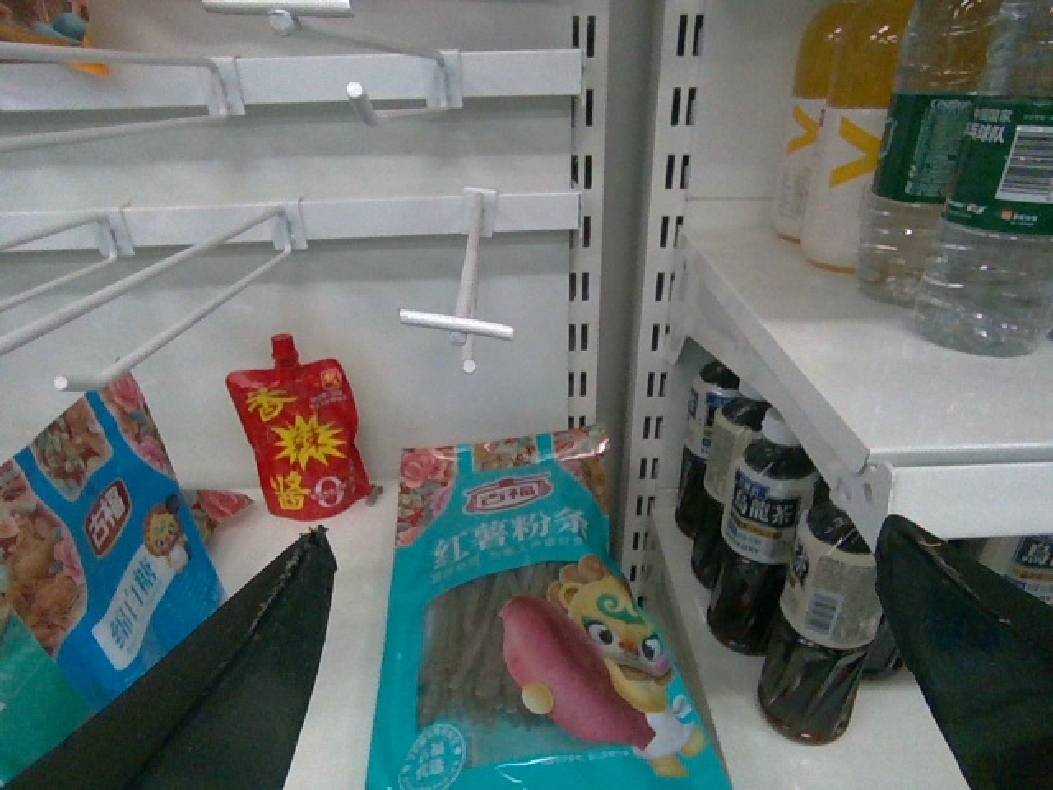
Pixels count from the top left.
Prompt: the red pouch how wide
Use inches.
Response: roughly 3.7 inches

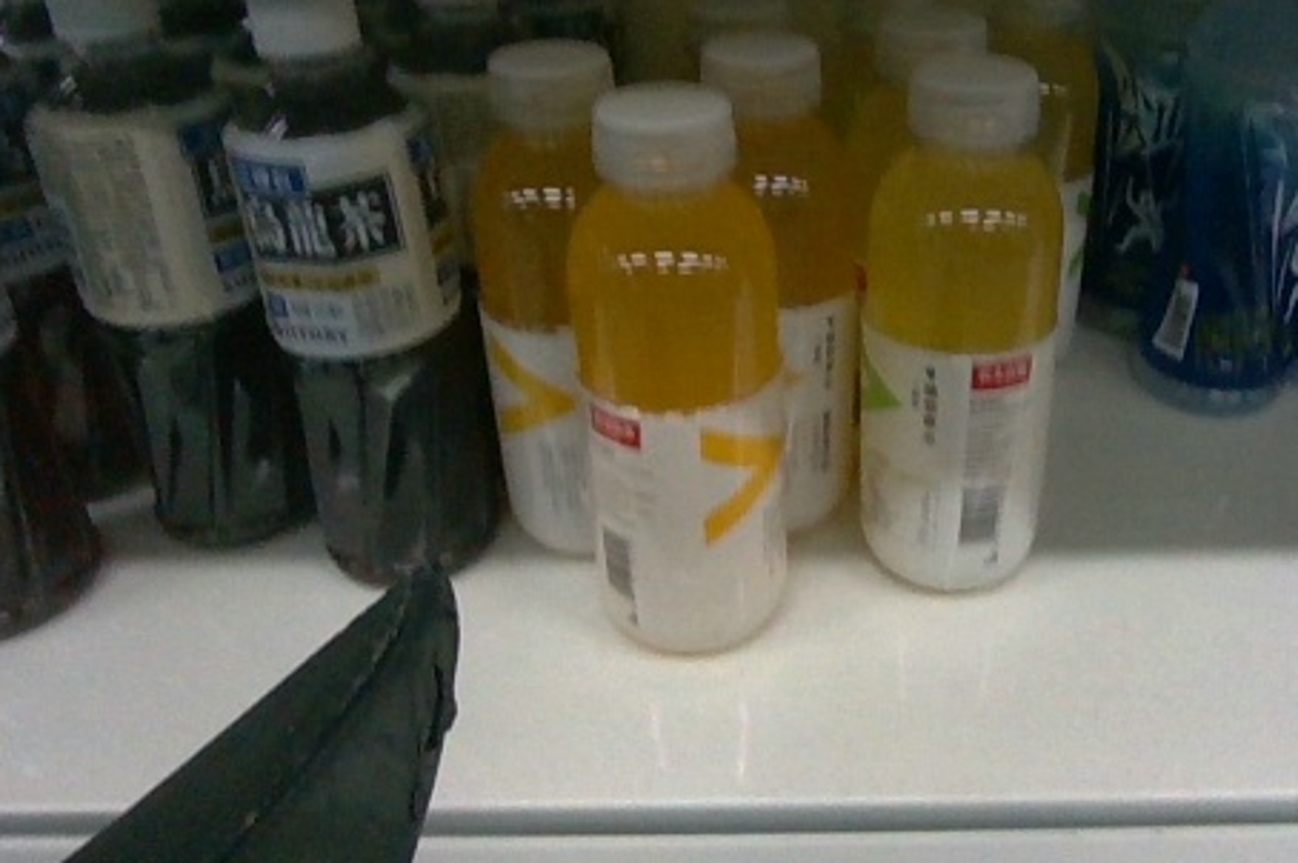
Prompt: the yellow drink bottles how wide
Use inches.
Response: roughly 2.4 inches

